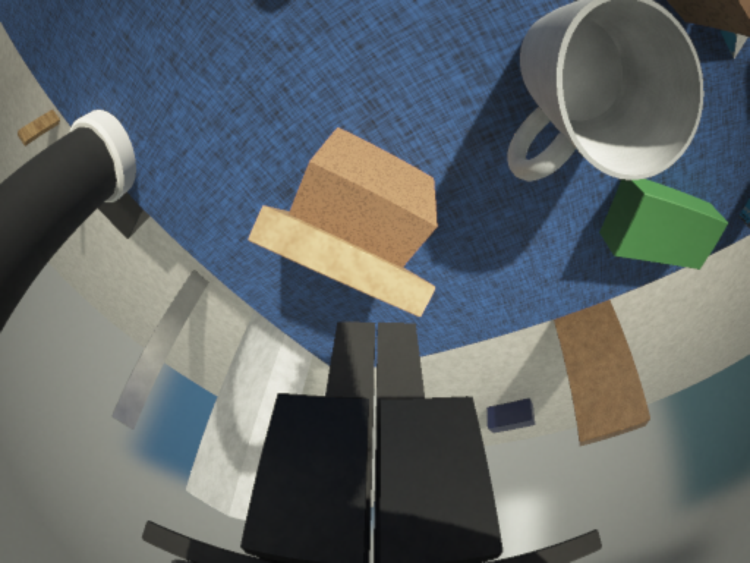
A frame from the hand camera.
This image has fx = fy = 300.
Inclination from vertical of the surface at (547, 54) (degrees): 3 deg
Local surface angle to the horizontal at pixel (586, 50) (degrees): 0 deg
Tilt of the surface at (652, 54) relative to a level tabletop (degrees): 84 deg
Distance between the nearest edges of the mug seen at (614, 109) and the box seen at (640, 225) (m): 0.04 m
